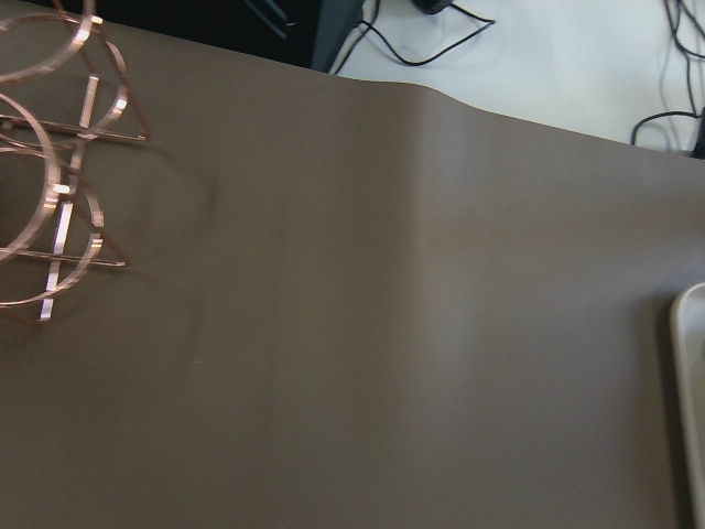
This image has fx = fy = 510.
How far is pixel x=2, y=499 from me, looking through this camera? Measure in cm.
26.2 centimetres
Is it more than 10 centimetres from the camera to pixel x=389, y=240?
yes
Depth estimate for pixel x=455, y=346, please. Measure in cm.
34.3 centimetres
Where along the depth axis is pixel x=590, y=248, counting from the camera? Measure in cm.
39.0 centimetres
What's the 3D distance pixel x=2, y=499 to pixel x=590, y=248? Measure in cm.
40.6 centimetres
Which one is more in the foreground, pixel x=653, y=321 or pixel x=98, y=269?
pixel x=98, y=269
depth from camera for pixel x=416, y=309
Measure in cm.
34.4 centimetres
